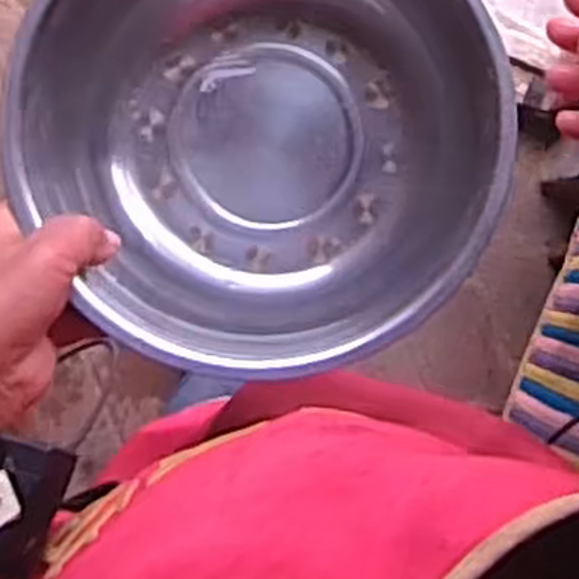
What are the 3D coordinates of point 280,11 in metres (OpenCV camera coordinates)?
(-0.005, -0.143, 0.522)

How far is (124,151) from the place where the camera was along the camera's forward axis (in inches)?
20.63

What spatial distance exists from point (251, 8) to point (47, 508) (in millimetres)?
260

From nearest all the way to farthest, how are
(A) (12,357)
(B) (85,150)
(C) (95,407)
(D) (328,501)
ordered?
(D) (328,501) < (A) (12,357) < (B) (85,150) < (C) (95,407)

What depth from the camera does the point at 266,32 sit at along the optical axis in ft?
1.73

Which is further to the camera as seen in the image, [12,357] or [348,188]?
[348,188]

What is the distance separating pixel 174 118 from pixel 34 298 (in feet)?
0.45

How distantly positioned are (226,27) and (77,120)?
0.290 ft

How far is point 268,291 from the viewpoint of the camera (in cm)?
51.7

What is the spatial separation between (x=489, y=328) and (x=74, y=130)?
0.90 meters

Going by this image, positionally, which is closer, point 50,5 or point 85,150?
point 50,5

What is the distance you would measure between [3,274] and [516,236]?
97.4 cm

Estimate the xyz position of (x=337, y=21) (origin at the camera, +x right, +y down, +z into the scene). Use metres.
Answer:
(0.024, -0.138, 0.522)

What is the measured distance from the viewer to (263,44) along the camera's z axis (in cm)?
52.6

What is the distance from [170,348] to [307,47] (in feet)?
0.57

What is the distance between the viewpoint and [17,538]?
40.9 cm

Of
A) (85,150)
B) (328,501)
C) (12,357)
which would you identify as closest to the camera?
(328,501)

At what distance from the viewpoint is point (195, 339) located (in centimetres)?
47.1

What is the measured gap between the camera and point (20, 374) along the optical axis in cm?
44.8

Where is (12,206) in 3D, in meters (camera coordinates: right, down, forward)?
(-0.122, -0.037, 0.468)

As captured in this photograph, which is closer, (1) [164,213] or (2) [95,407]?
(1) [164,213]

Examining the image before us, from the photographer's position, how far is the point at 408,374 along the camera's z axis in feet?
4.34

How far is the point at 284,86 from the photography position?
530 mm
